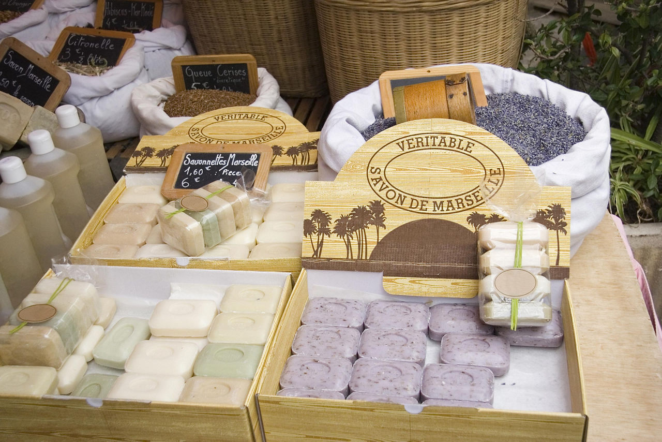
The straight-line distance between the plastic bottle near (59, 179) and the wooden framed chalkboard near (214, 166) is 0.2 m.
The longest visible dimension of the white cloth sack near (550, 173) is 0.4 m.
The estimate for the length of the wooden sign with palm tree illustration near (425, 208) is 0.3 m.
